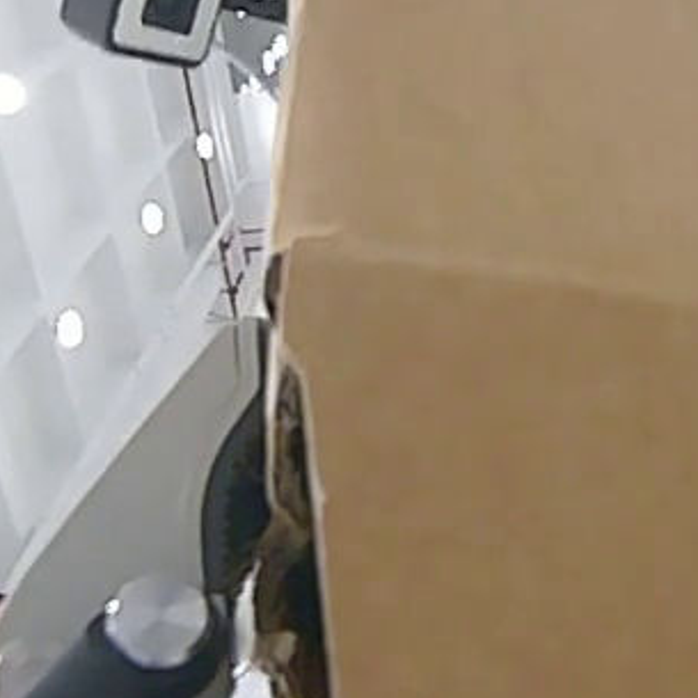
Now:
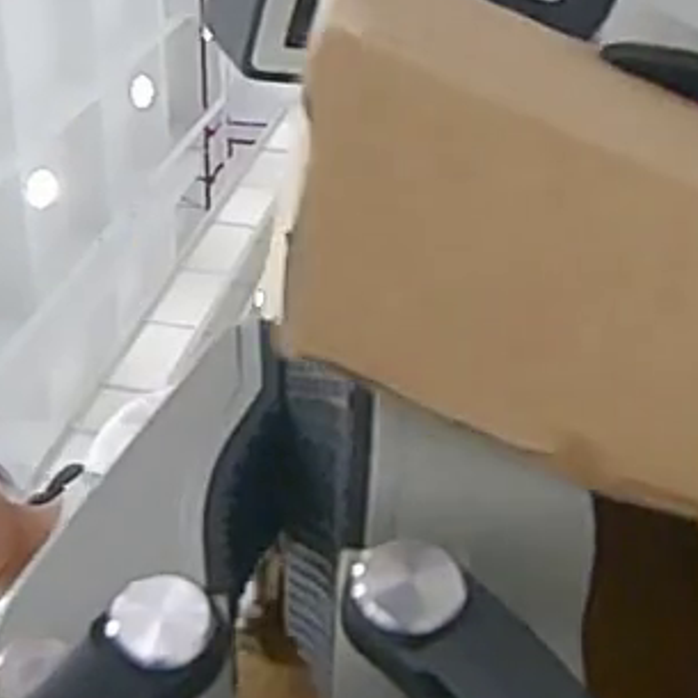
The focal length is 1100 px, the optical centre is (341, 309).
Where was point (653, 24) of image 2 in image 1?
moved
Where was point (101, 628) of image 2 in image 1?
on the gripper
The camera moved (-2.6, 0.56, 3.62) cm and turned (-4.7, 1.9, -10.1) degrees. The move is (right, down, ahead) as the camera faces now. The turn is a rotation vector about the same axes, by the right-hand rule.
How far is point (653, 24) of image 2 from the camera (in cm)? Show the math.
Match in image 1: it moved, so can't triangulate
Depth ≈ 14.8 cm
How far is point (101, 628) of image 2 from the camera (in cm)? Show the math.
Match in image 1: it moves with the camera, so can't triangulate
Depth ≈ 8.4 cm
